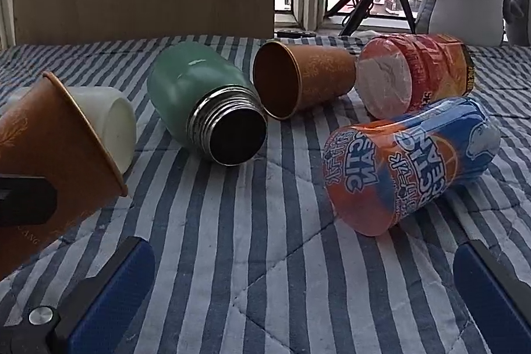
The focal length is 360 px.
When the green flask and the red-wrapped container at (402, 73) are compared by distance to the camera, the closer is the green flask.
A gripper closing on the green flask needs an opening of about 2.8 in.
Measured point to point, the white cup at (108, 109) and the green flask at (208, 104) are 2.8 in apart.
